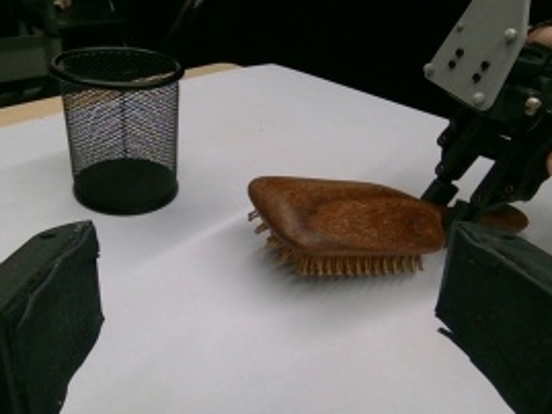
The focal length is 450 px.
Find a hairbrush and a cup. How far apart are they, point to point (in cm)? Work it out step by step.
Hairbrush: pixel (345, 216), depth ≈ 28.2 cm
Cup: pixel (120, 128), depth ≈ 29.3 cm
Offset across the image ≈ 15.7 cm
Depth offset = 29.3 - 28.2 = 1.1 cm
Distance = √(offset across the image² + depth offset²) = √(15.7² + 1.1²) = 15.7 cm
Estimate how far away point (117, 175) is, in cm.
31.5
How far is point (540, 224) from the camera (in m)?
0.390
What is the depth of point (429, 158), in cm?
47.7
